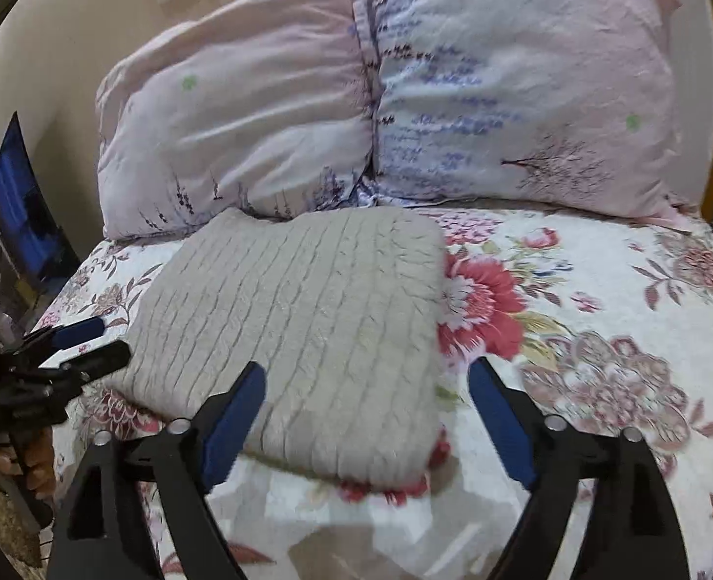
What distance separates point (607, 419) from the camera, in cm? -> Its depth is about 12.4 cm.
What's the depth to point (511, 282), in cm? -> About 22.8 cm.
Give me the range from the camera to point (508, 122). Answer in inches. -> Estimated at 9.5 in.
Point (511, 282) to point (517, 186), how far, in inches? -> Roughly 5.3 in.
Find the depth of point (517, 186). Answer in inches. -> Its depth is about 11.4 in.
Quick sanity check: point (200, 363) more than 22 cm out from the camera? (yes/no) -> no
